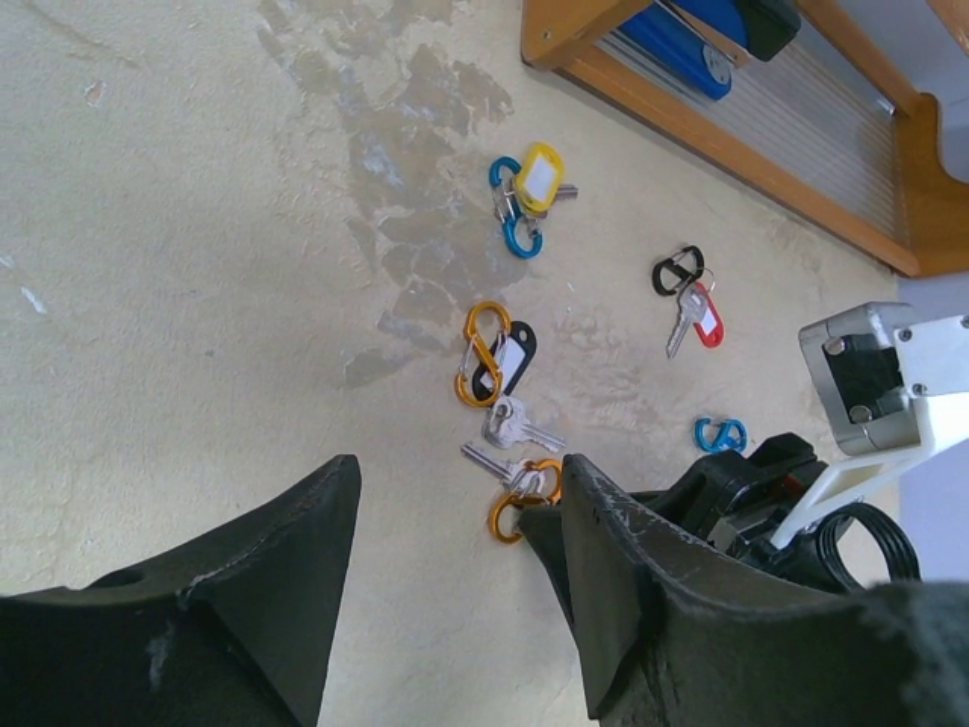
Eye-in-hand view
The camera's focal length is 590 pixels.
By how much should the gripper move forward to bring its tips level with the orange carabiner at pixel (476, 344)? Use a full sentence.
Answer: The approach depth from the fingertips to the orange carabiner at pixel (476, 344) is about 11 centimetres.
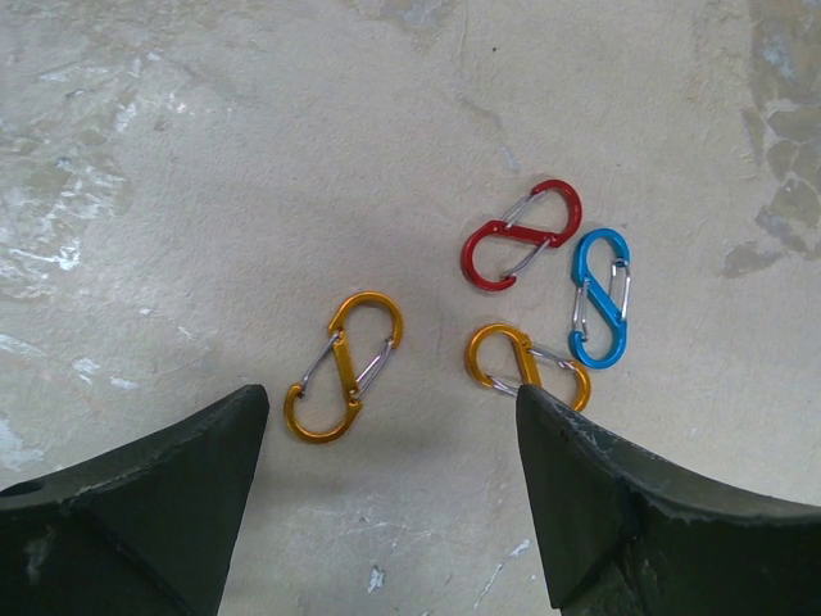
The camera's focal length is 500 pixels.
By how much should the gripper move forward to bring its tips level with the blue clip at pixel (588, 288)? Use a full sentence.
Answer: The approach depth from the fingertips to the blue clip at pixel (588, 288) is about 5 centimetres.
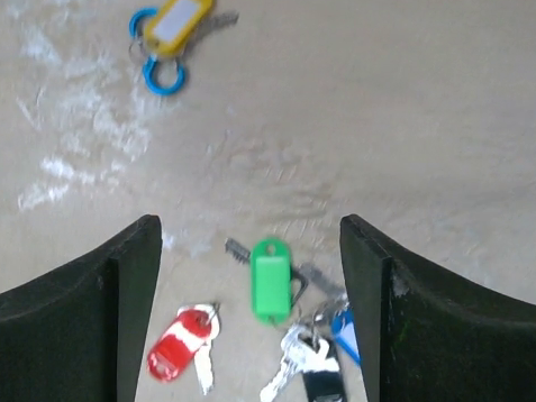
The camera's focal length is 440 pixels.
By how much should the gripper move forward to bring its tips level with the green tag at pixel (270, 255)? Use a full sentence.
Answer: The approach depth from the fingertips to the green tag at pixel (270, 255) is about 4 centimetres.
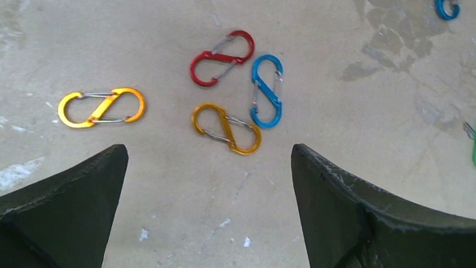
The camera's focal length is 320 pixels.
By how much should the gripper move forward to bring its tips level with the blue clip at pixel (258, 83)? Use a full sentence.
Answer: The approach depth from the fingertips to the blue clip at pixel (258, 83) is about 8 centimetres.
